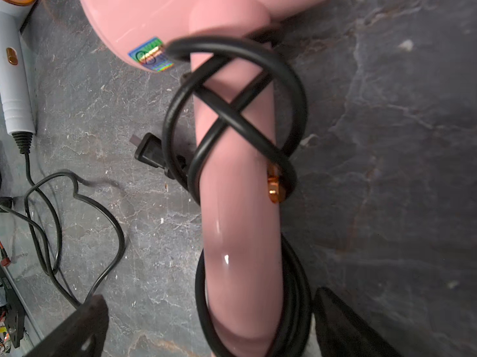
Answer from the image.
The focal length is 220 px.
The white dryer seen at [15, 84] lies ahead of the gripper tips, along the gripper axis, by 27.8 centimetres.
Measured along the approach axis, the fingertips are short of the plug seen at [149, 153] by 7.1 centimetres.
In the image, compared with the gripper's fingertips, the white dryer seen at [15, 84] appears higher.
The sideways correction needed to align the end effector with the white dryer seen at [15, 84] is 28.0 centimetres left.
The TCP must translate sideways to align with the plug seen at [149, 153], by 3.8 centimetres left.
